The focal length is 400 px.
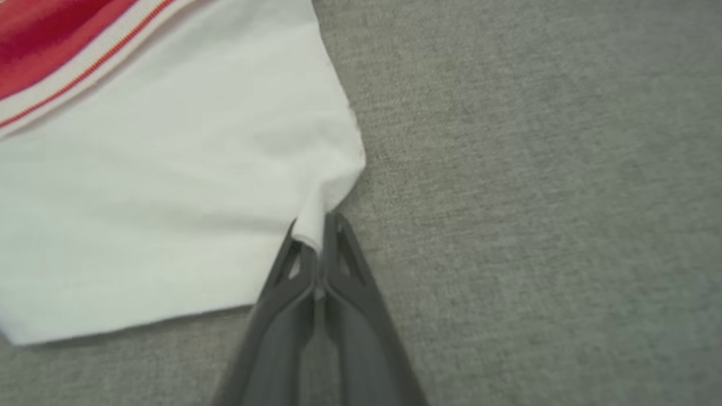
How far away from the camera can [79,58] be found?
0.415 ft

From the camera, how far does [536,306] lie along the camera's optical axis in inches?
3.84

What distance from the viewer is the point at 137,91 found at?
0.12m

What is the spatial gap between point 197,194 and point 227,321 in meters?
0.04

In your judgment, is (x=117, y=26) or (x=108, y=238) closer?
(x=108, y=238)

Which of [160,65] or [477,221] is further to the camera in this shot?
[160,65]

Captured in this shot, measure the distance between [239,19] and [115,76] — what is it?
0.05 metres

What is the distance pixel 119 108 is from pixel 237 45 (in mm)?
45

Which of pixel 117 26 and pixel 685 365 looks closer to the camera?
pixel 685 365

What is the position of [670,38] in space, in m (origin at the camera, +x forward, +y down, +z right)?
(0.139, -0.053, 0.100)

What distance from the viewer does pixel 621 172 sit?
0.373 feet

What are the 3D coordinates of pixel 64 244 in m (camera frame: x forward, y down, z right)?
(0.102, 0.012, -0.083)

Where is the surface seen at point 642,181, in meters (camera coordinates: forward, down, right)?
(0.112, -0.006, 0.072)

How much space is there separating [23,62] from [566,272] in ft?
0.62

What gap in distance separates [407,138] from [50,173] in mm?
108

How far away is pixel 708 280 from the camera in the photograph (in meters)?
0.10

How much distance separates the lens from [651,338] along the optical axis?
0.311 ft

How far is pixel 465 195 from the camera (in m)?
0.11

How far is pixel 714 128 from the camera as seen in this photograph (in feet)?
0.40

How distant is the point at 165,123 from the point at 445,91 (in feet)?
0.29

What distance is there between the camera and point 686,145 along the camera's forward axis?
11.8 centimetres
